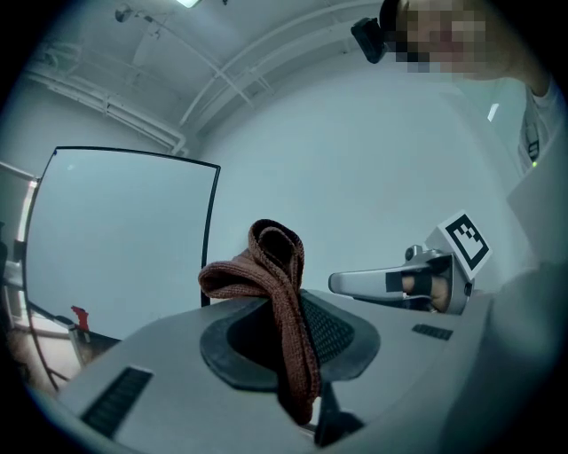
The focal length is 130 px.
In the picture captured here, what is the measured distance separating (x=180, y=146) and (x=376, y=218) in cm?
243.0

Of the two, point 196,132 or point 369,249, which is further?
point 196,132

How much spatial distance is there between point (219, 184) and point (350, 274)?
1480 millimetres

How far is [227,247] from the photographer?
3.315 ft

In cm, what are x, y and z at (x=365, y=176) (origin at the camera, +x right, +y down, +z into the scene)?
(39.3, -24.1, 58.4)

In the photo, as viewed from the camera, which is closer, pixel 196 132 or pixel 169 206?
pixel 169 206

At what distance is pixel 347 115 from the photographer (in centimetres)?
69.2

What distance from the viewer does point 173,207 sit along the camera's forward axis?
50.6 centimetres

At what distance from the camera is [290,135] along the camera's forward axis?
0.91 m

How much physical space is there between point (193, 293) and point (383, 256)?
83.3 cm

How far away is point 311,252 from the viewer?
0.65 metres

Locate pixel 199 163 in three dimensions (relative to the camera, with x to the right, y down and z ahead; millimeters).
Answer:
(-448, -324, 591)

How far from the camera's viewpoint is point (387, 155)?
53.8 centimetres

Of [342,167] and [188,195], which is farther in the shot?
[342,167]

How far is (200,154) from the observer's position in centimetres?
194.3

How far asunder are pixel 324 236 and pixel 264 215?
40.9cm

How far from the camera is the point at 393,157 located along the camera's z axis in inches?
20.45
